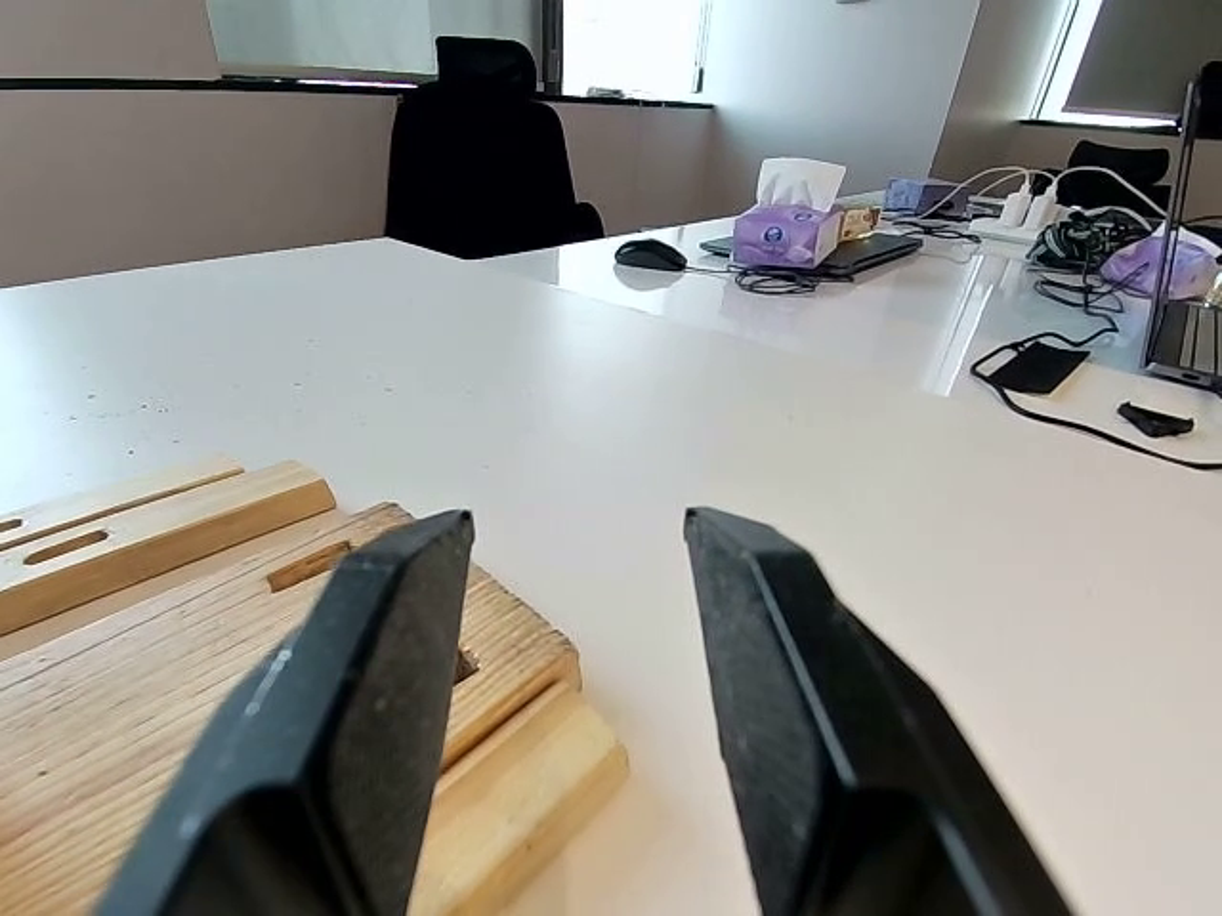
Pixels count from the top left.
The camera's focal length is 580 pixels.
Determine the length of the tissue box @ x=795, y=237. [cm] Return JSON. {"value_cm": 13.7}
